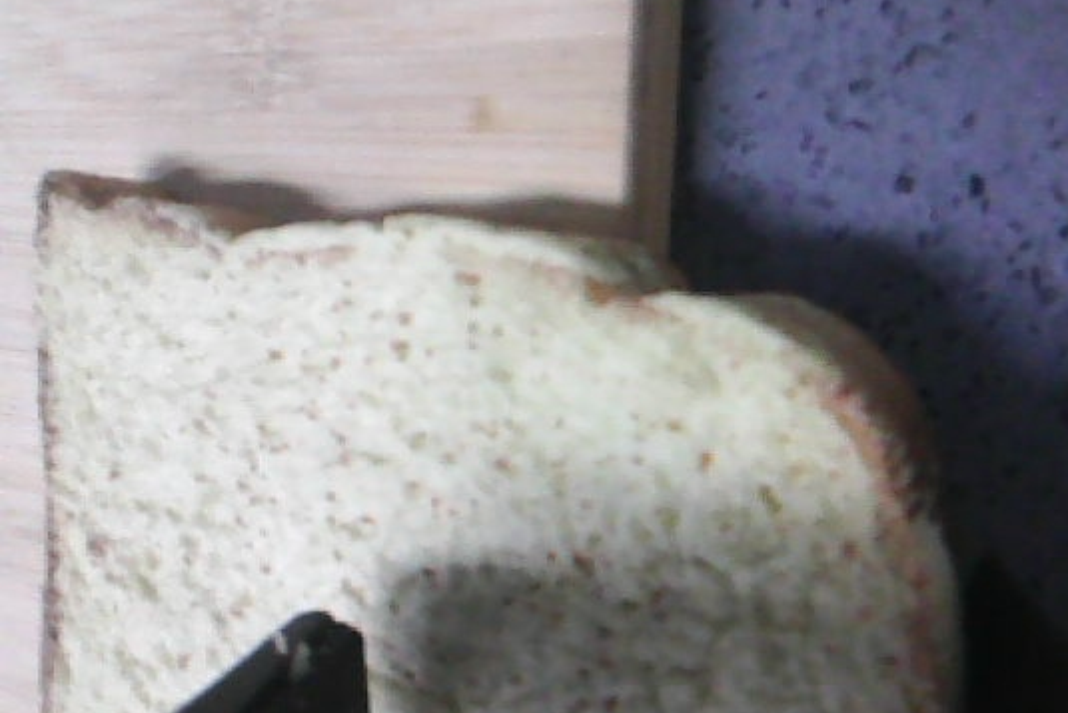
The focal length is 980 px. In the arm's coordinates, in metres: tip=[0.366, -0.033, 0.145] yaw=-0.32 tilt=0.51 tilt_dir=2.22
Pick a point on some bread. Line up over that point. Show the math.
Bread: at (613, 510)
Spot straight below the gripper: (657, 676)
Offset right in the image ≈ -0.004 m
Offset up in the image ≈ 0.020 m
Image right, in the arm's axes = (cos(yaw), sin(yaw)) = (cos(-0.32), sin(-0.32)) = (0.949, -0.315)
Image up, in the arm's axes = (-sin(yaw), cos(yaw)) = (0.315, 0.949)
Move = offset right · image right + offset up · image up = -0.004 · (0.949, -0.315) + 0.020 · (0.315, 0.949) = (0.003, 0.020) m
New position = tip + move = (0.366, -0.033) + (0.003, 0.020) = (0.369, -0.013) m
Distance to move = √(0.003² + 0.020²) = 0.02022 m
Lined up to begin with (within 0.02 m)? 0.02022 ≥ 0.02, so no
